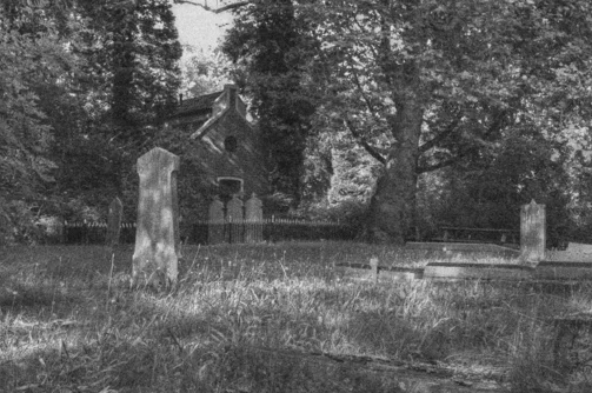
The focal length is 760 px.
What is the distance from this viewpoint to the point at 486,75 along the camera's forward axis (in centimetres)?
2019

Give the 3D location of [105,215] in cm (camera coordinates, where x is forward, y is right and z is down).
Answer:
(2759, -696, 71)

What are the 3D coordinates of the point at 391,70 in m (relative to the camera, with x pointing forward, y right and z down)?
(21.72, 2.73, -3.62)

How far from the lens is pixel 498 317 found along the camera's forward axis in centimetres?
640

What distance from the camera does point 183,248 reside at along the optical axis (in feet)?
51.7

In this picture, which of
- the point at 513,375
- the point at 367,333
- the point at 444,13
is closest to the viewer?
the point at 513,375

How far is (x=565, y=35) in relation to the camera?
21865mm

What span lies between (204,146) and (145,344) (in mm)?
33427

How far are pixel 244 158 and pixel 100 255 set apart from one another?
25.2 meters

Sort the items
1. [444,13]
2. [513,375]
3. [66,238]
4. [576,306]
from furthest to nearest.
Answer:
[66,238], [444,13], [576,306], [513,375]

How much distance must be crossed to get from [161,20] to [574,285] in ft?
98.6

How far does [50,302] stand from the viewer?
7.35 metres

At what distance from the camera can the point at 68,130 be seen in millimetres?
27476

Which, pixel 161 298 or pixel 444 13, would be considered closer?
pixel 161 298

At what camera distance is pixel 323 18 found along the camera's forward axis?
2103cm

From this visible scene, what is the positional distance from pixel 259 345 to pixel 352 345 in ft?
2.54

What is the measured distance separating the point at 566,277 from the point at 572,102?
1432cm

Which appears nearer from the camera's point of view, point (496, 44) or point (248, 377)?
point (248, 377)

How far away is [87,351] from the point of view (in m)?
4.86

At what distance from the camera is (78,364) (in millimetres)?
4585

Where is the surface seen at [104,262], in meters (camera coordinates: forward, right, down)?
(11.89, -3.01, 1.04)

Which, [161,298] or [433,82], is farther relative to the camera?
[433,82]

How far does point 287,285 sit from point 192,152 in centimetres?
2190
